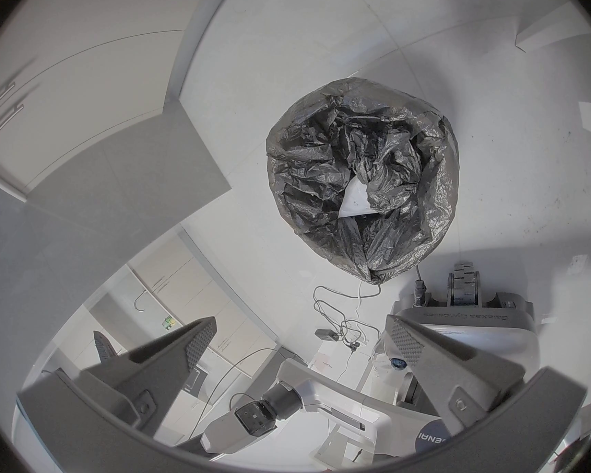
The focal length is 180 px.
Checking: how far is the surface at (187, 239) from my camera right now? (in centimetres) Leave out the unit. 190.7
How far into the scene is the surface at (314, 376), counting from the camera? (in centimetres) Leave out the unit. 33.4
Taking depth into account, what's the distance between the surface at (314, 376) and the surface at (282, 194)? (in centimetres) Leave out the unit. 38.7
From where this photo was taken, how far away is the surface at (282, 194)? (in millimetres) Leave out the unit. 255
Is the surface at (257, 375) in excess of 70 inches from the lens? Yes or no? Yes
